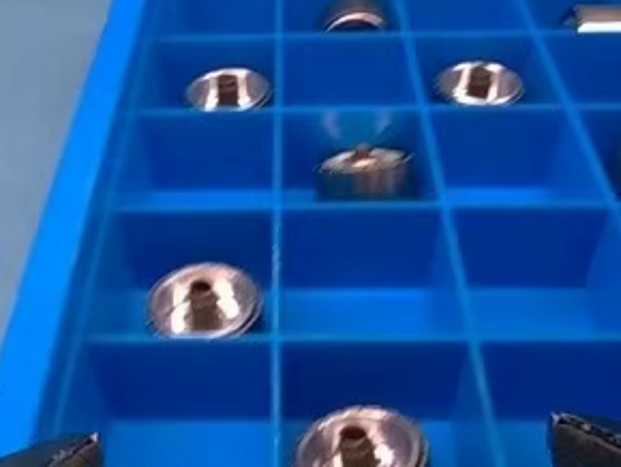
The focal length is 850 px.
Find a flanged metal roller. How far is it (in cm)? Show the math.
Location: (360, 459)
Endpoints: (294, 462), (427, 462)
Size in pixels = 427 − 294 = 133 px
Real size ≈ 3.2 cm
Distance = focal length × real size ÷ size in pixels = 850 × 3.2 ÷ 133 = 20.5 cm
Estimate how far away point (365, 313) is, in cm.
26.7
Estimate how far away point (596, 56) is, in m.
0.332
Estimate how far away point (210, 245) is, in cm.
26.4
